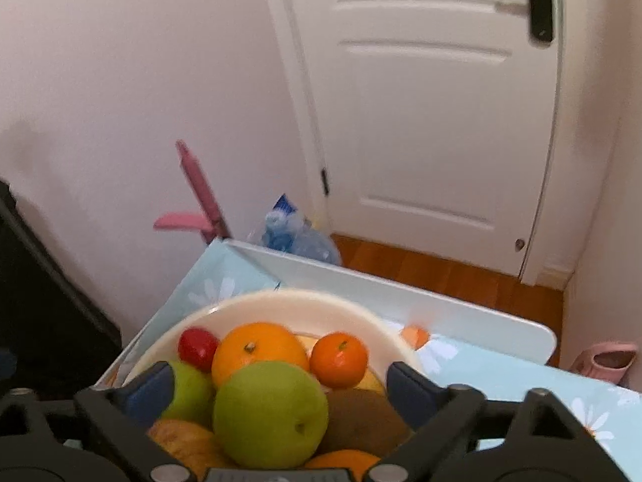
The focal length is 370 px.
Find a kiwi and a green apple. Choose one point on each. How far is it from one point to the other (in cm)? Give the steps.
Kiwi: at (362, 420), depth ≈ 18.5 cm
Green apple: at (271, 407), depth ≈ 15.3 cm
Offset across the image ≈ 5.2 cm
Depth offset = 18.5 - 15.3 = 3.2 cm
Straight-line distance = sqrt(offset across the image^2 + depth offset^2) = sqrt(5.2^2 + 3.2^2) = 6.1 cm
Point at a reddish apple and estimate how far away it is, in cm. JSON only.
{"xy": [199, 344], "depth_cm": 24.8}
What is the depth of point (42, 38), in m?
0.464
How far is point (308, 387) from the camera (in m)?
0.162
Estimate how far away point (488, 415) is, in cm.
7.8
